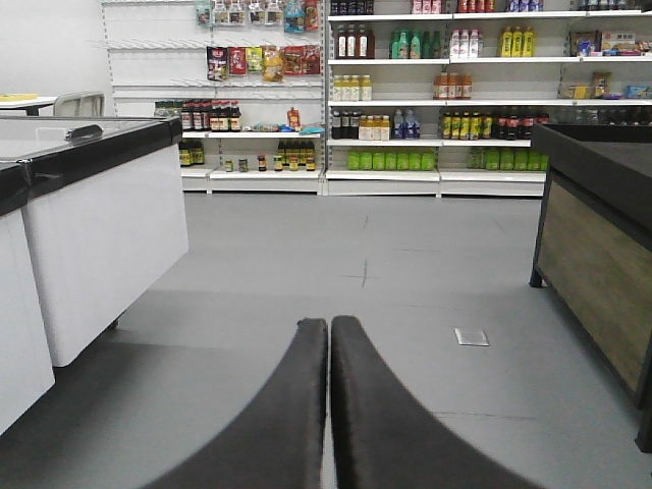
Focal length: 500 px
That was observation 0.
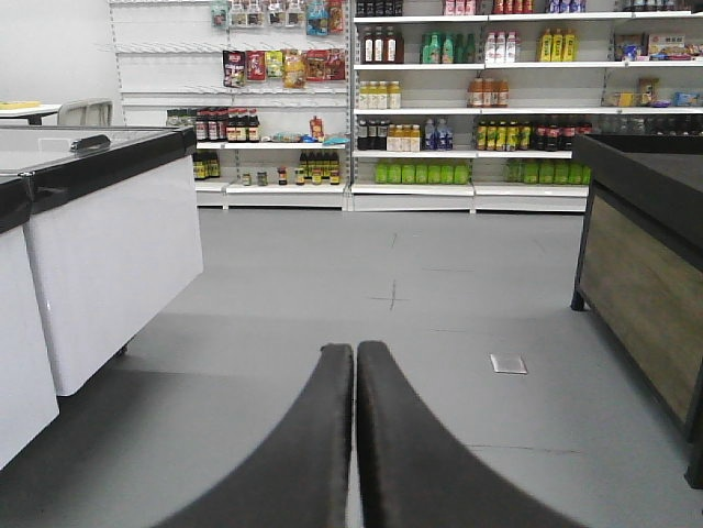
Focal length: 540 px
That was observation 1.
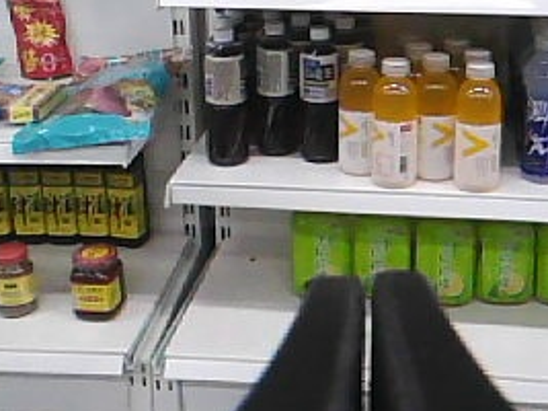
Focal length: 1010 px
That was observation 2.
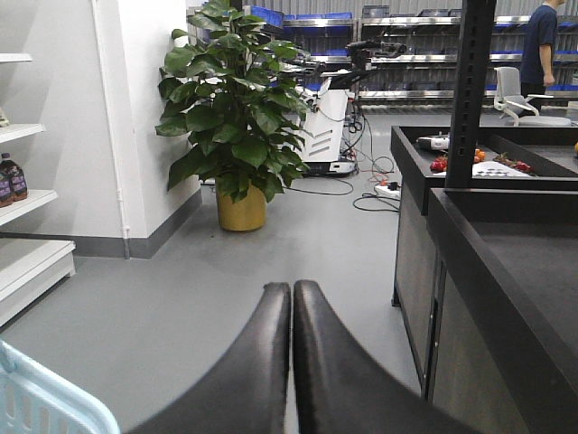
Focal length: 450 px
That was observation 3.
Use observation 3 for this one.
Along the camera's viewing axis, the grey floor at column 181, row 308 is 1.90 m out.
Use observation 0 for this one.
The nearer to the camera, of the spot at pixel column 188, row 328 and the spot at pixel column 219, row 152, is the spot at pixel column 188, row 328.
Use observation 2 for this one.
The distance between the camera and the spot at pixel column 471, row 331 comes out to 1.58 m.
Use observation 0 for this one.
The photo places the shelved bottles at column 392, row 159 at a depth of 4.02 m.
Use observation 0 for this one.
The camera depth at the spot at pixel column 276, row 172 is 4.06 m.
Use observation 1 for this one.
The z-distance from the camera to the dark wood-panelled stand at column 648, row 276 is 1.66 m.
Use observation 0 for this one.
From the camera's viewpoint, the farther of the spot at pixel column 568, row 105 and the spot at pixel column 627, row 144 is the spot at pixel column 568, row 105.
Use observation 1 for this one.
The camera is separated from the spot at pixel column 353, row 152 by 3.95 m.
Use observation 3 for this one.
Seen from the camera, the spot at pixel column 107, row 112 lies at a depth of 2.11 m.
